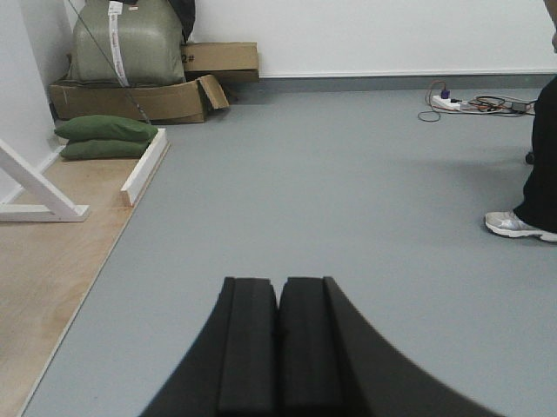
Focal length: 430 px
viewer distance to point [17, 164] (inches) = 62.9
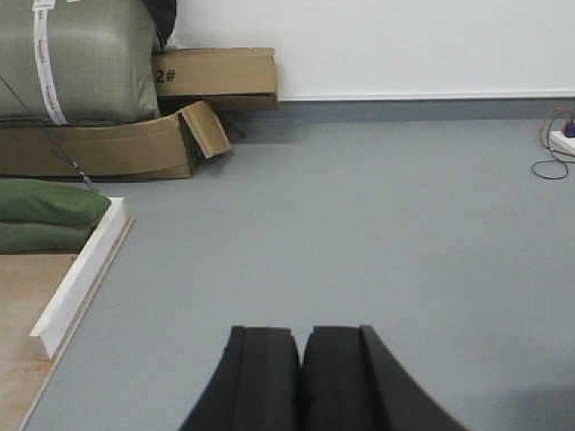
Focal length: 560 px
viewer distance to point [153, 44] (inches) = 84.8
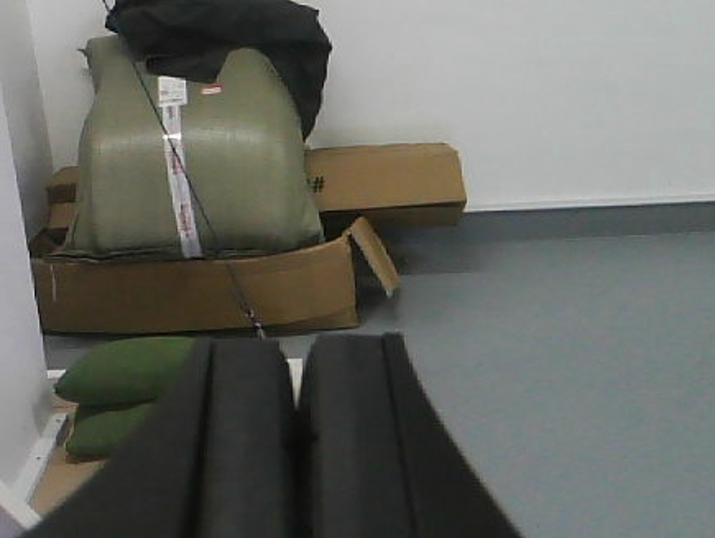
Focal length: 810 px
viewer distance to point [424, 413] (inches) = 4.1
